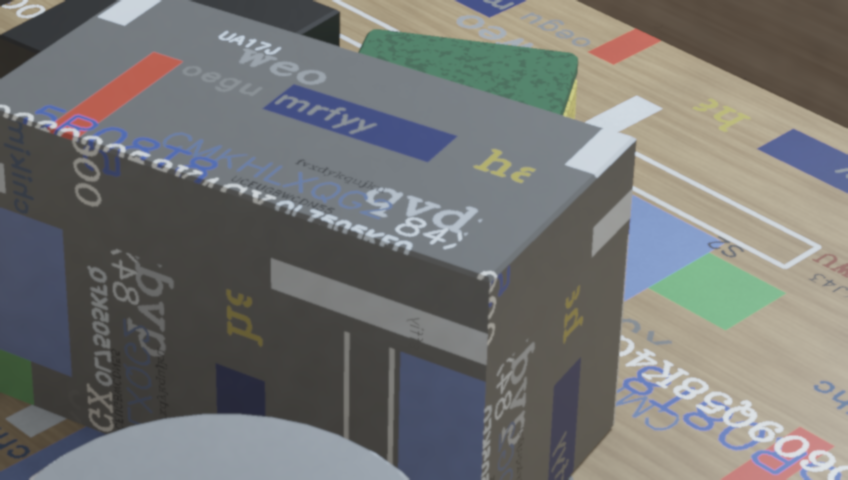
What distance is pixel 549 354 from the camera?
545mm

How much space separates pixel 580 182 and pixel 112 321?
0.11 m

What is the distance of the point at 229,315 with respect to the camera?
548 mm

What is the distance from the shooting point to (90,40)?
0.58 metres

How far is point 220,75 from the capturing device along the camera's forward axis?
570 mm

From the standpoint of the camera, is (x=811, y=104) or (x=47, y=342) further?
(x=811, y=104)

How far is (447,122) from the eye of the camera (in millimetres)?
555

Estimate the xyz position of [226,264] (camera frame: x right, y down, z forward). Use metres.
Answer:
(-0.041, 0.005, 0.541)

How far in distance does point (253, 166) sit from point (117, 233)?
0.119ft

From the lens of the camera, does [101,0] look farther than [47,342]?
Yes

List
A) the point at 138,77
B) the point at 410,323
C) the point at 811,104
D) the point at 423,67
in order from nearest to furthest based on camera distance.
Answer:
the point at 410,323
the point at 138,77
the point at 423,67
the point at 811,104

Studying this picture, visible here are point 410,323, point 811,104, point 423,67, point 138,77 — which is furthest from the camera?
point 811,104

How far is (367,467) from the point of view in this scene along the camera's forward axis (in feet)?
1.34

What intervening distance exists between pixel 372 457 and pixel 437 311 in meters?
0.11

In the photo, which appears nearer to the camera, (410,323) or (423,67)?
(410,323)

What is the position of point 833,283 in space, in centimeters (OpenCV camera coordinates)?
(10.2, 1.1, 64.6)

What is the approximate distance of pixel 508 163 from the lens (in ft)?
1.78

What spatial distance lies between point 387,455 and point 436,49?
0.17 meters

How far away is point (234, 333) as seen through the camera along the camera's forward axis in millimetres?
550

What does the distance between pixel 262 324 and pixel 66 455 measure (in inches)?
5.47

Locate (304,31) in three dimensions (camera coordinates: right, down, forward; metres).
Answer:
(-0.031, -0.054, 0.672)

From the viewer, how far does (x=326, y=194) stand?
53.0 centimetres
